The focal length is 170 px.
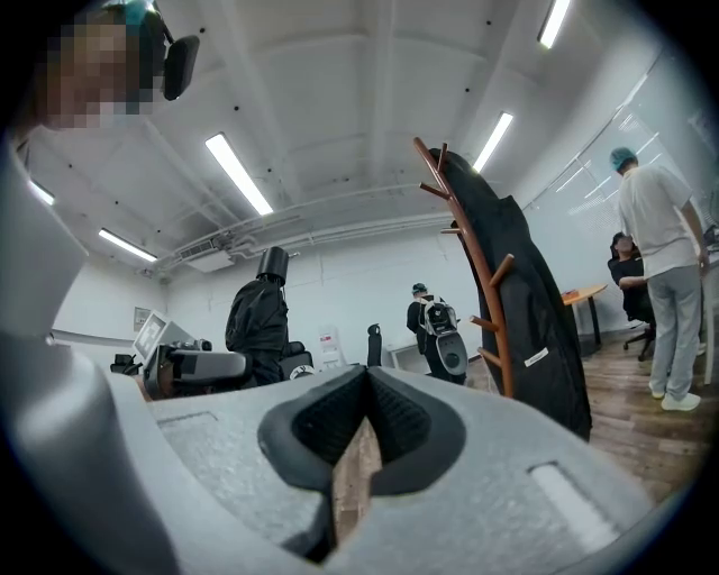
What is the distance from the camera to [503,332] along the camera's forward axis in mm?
347

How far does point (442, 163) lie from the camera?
0.46 m

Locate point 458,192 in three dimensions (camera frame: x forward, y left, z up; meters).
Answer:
(0.444, -0.294, 0.278)

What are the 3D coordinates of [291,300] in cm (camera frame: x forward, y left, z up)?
(308.9, 134.6, -32.2)

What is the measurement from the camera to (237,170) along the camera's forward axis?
137.0 centimetres

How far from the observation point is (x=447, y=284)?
312.8 cm

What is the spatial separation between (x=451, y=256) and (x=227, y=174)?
387.4cm

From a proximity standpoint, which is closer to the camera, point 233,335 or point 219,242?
point 233,335

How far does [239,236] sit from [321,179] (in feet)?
6.35

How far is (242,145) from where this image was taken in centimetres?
176.2

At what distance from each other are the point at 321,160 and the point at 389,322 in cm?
308.4

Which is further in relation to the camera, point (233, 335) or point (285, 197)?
point (285, 197)

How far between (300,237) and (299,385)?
124.86 inches

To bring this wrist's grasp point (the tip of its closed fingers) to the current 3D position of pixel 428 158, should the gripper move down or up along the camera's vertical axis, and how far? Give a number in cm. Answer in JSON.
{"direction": "up", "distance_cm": 49.2}

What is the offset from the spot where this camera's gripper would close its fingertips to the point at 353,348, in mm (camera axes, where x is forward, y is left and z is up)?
(2724, 151, -1075)

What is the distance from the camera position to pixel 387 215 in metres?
3.38

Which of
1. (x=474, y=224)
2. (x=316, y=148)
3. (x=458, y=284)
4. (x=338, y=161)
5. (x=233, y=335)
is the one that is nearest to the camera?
(x=233, y=335)

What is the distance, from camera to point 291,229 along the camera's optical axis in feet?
10.69

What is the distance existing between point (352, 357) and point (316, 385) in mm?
2982

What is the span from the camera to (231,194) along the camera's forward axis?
2.31 m

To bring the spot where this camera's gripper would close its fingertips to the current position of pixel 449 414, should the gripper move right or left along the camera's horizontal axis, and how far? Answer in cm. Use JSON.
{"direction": "right", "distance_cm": 3.8}

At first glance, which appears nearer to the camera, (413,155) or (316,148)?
(316,148)

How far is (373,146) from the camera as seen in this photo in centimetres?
243.6

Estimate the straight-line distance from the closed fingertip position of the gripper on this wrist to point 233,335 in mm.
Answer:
145

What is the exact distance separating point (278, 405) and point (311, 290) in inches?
127.04

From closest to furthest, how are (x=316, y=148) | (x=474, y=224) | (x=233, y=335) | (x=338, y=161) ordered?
(x=233, y=335) → (x=474, y=224) → (x=316, y=148) → (x=338, y=161)

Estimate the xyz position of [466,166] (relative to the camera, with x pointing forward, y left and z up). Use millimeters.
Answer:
(457, -353, 396)
